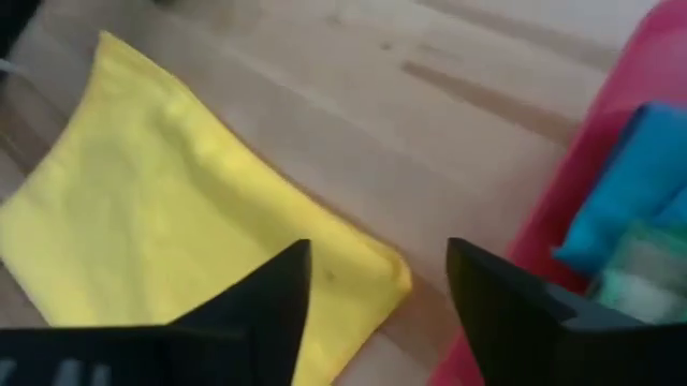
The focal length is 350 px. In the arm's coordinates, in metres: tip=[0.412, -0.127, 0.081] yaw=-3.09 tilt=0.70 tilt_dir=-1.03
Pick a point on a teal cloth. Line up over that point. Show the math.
Teal cloth: at (630, 182)
Going straight down, the gripper lands at: (429, 265)
Error right in the picture ≈ 0.090 m
Error up in the picture ≈ 0.031 m
Picture right, in the arm's axes = (cos(yaw), sin(yaw)) = (cos(-3.09), sin(-3.09)) = (-0.999, -0.052)
Picture up, in the arm's axes = (-sin(yaw), cos(yaw)) = (0.052, -0.999)
Move = error right * picture right + error up * picture up = 0.090 * (-0.999, -0.052) + 0.031 * (0.052, -0.999) = (-0.088, -0.036) m
New position = tip + move = (0.412, -0.127) + (-0.088, -0.036) = (0.324, -0.163) m
Length of the move = sqrt((-0.088)^2 + (-0.036)^2) = 0.095 m
Already lined up (within 0.02 m)? 0.095 >= 0.02, so no
